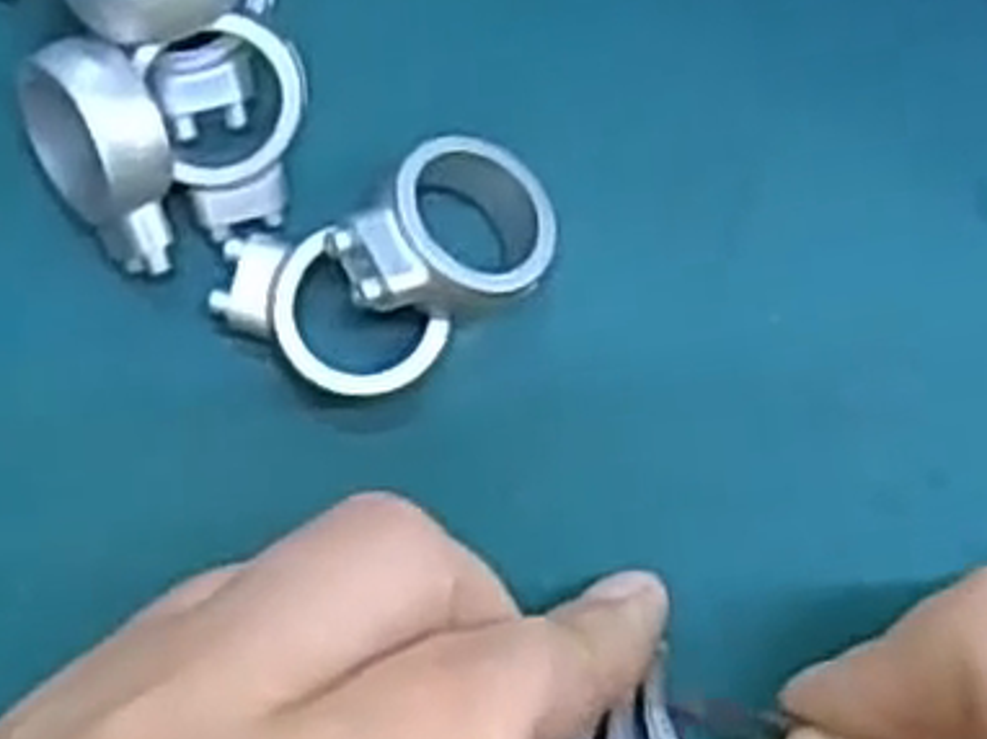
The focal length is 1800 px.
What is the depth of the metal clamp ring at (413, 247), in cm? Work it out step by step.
Opposite edges: (337, 244), (559, 244)
True size ≈ 3.1 cm
Size in pixels = 559 − 337 = 222 px
Depth = focal length × true size / size in pixels = 1800 × 3.1 / 222 = 25.1 cm
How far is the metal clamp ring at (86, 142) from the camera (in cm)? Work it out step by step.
Opposite edges: (50, 43), (166, 274)
True size ≈ 3.7 cm
Size in pixels = √((166 − 50)² + (274 − 43)²) = 258 px
Depth = focal length × true size / size in pixels = 1800 × 3.7 / 258 = 25.8 cm
